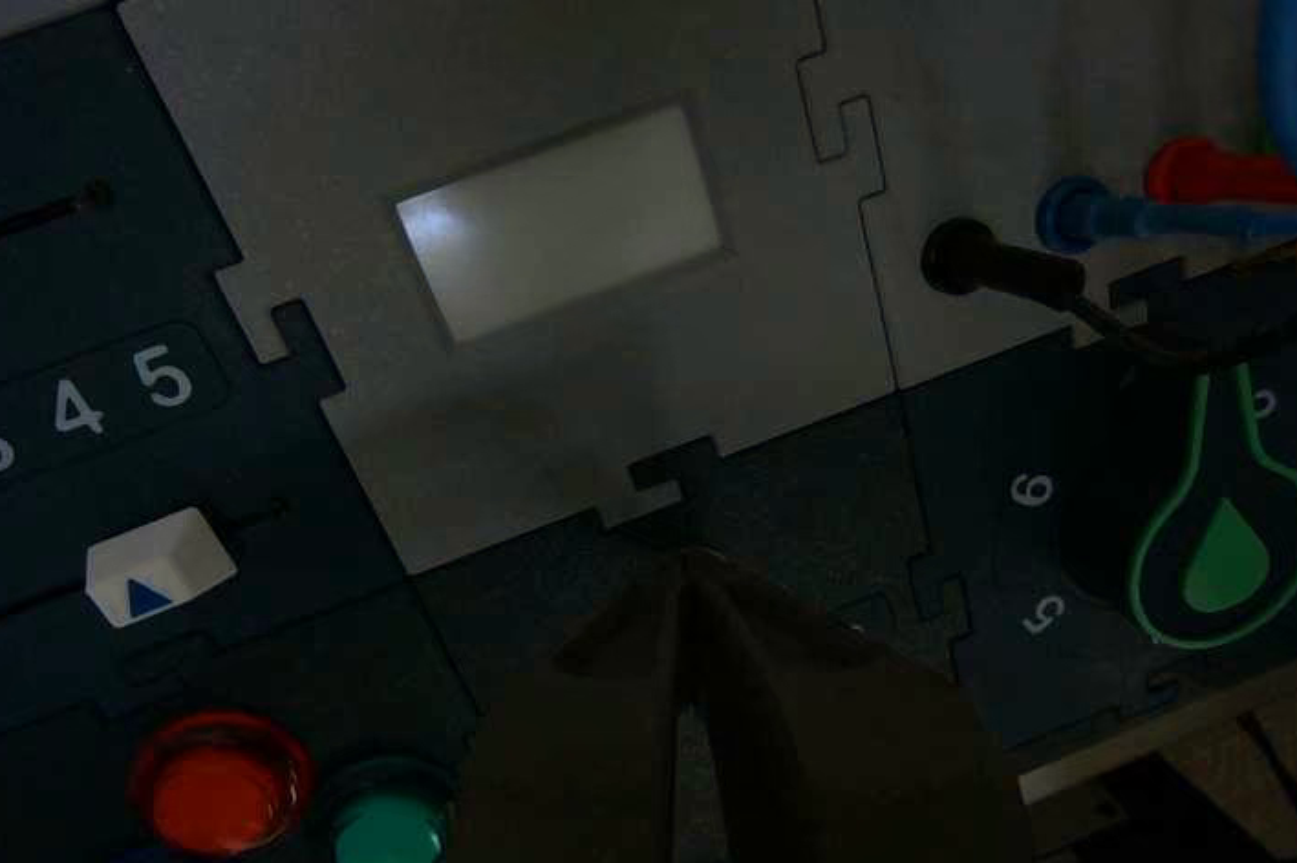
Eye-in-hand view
**Question:** Can you tell how far the white slider seen at <158, 565> is from the camera?
**Answer:** around 120 mm

**Question:** Can I get the width of the white slider seen at <158, 565>?
**Answer:** around 14 mm

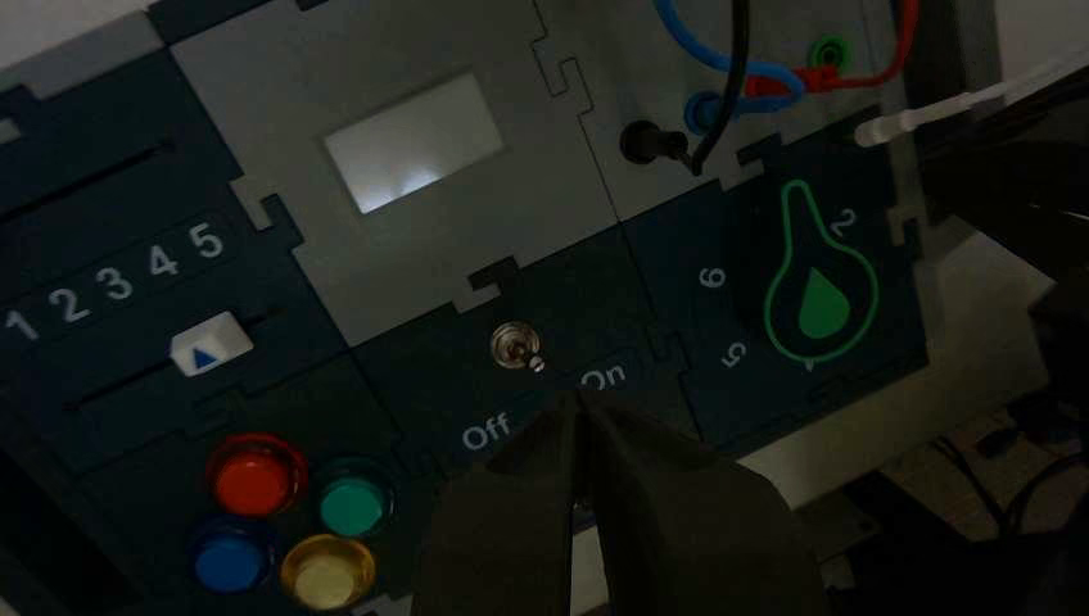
**Question:** Can you tell how far the white slider seen at <208, 344> is from the camera?
**Answer:** around 158 mm

**Question:** Can I get the width of the top switch seen at <514, 348>?
**Answer:** around 17 mm

